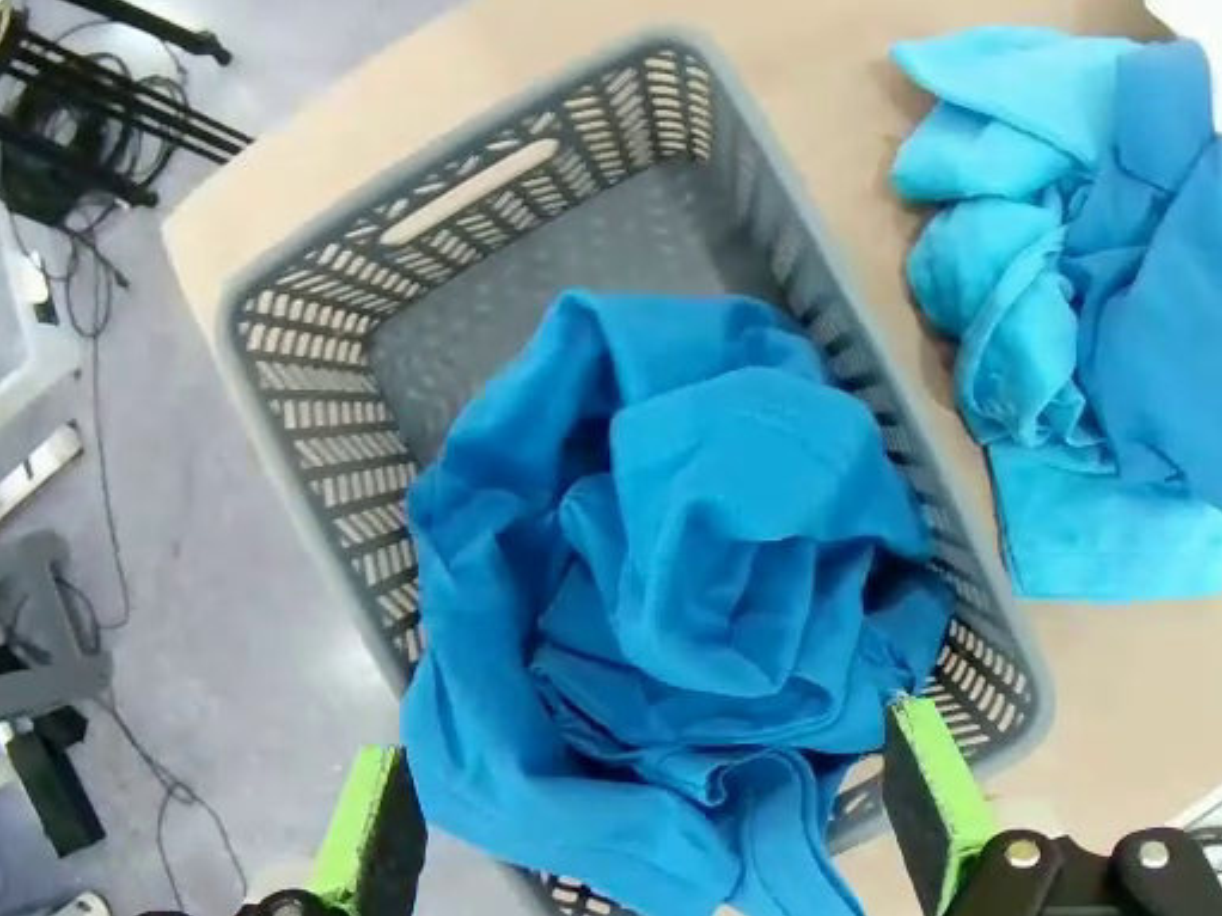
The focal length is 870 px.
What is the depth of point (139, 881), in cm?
147.8
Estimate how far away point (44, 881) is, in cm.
151.3
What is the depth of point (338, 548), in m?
0.315
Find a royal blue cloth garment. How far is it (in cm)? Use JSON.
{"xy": [668, 596], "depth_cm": 26.2}
